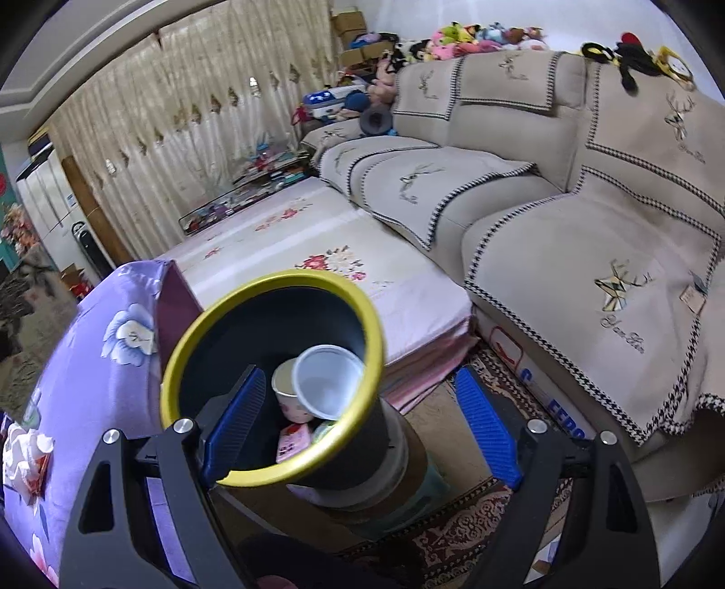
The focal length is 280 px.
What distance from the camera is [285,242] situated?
4.723 ft

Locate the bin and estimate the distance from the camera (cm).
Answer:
(190,331), 27.7 cm

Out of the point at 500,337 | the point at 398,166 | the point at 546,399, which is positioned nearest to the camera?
the point at 546,399

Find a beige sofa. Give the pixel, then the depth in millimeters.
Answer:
[588, 217], 532 millimeters

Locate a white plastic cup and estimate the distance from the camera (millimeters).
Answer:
[324, 381], 307 millimeters

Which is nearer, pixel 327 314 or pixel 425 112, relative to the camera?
pixel 327 314

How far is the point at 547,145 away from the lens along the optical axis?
768 mm

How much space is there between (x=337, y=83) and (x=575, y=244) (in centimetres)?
248.1

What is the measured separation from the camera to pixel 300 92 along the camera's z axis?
2.09 m

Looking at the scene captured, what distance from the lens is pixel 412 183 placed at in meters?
0.92

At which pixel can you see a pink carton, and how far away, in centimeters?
[292,444], 31.5 centimeters

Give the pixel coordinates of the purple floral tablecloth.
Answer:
(82, 362)

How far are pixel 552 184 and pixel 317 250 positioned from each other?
1065 millimetres

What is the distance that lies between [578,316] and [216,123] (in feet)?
9.48

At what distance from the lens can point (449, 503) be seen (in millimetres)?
554

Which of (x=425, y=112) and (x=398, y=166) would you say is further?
(x=425, y=112)

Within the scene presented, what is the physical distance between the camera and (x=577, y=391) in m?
0.43

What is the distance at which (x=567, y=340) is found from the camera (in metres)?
0.43

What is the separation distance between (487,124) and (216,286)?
1547mm

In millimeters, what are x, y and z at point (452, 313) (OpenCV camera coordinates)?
(278, 52, 801)

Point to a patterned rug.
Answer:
[476,525]

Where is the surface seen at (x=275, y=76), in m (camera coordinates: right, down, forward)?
(-0.782, -2.036, 1.901)

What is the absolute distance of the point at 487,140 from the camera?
3.406 ft
